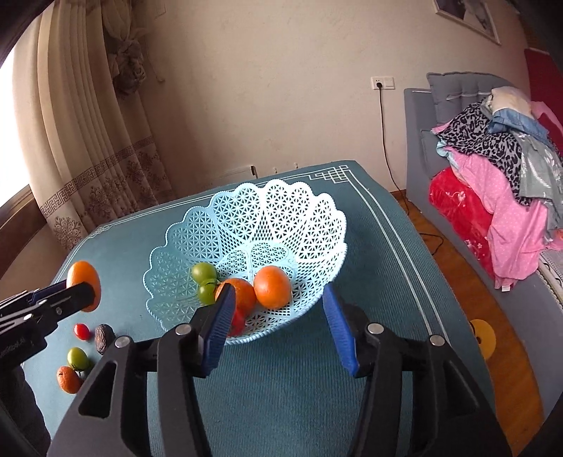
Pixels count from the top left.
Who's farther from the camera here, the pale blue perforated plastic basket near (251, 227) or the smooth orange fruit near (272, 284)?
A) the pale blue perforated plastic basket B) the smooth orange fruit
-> A
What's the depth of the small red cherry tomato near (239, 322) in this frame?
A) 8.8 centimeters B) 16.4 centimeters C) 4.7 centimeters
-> B
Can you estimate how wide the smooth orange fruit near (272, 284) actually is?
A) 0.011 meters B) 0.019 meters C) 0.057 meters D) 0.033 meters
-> D
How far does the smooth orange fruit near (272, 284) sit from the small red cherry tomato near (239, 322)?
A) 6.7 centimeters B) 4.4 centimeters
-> B
